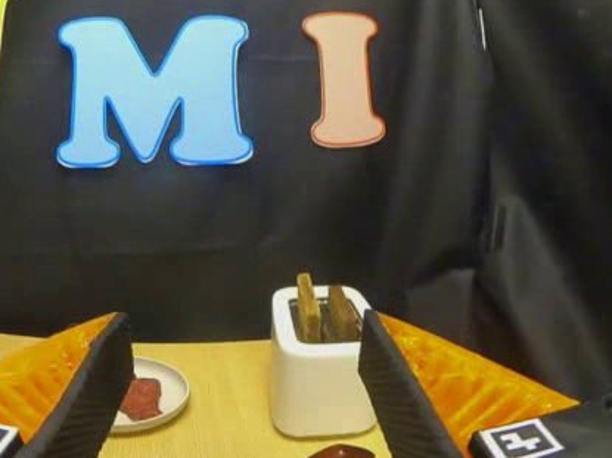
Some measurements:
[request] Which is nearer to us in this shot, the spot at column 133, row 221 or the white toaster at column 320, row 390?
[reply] the white toaster at column 320, row 390
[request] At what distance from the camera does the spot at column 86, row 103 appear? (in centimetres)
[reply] about 74.9 centimetres
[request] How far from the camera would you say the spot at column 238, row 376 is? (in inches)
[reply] about 26.8 inches
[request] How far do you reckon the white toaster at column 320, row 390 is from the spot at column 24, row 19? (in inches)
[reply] about 33.1 inches
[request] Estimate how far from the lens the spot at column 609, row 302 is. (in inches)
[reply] about 27.9 inches
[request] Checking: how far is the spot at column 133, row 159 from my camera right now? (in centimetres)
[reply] about 80.3 centimetres
